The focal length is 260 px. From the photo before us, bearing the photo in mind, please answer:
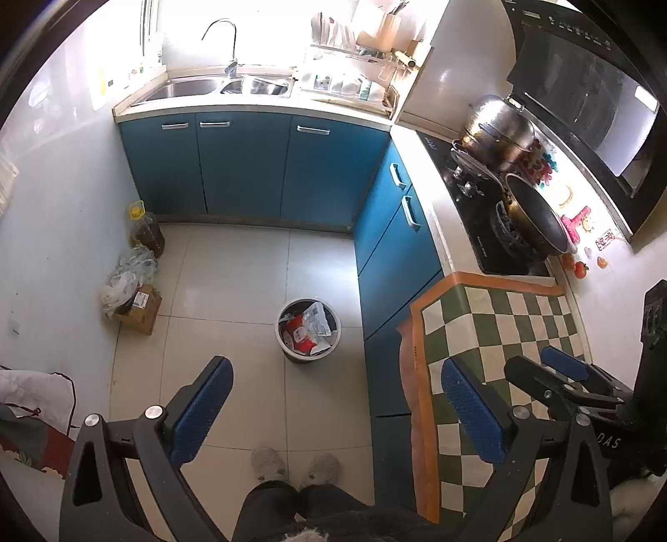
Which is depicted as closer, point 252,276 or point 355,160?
point 355,160

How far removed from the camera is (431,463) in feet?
1.497

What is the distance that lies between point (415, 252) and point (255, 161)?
2.503 ft

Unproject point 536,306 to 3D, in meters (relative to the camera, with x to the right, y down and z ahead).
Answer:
(0.569, 0.065, 0.545)

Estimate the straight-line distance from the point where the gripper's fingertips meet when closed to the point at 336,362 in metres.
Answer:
1.034

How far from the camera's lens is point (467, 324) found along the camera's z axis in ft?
1.548

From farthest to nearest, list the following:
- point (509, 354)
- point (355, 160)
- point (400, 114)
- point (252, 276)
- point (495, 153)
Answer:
point (252, 276), point (355, 160), point (400, 114), point (495, 153), point (509, 354)

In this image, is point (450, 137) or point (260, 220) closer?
point (450, 137)

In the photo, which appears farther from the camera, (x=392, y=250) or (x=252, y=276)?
(x=252, y=276)

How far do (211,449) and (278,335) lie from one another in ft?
1.897

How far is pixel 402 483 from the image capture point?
24.73 inches

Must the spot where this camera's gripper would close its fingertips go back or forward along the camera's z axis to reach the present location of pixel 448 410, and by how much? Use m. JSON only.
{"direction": "forward", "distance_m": 0.331}

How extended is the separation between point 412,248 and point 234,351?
32.57 inches

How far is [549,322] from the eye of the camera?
53.0 cm

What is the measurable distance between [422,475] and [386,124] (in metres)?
1.183

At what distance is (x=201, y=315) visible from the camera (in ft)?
3.453

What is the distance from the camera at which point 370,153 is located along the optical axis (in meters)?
0.981

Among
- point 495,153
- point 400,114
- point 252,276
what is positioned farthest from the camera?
point 252,276

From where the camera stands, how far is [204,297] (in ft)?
3.597

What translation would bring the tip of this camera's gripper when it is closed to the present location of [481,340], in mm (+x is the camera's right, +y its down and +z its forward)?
(298, 80, 312)

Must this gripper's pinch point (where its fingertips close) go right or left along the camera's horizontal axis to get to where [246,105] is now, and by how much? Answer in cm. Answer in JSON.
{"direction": "left", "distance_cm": 32.5}

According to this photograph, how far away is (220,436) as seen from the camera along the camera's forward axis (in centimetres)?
82.1

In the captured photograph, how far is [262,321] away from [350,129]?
0.911m

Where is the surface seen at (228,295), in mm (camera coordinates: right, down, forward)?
(-498, 59, 1136)

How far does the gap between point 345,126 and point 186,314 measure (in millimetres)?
1067

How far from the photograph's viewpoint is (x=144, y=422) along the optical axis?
0.061 m

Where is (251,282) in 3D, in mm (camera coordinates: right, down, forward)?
(-402, -7, 1203)
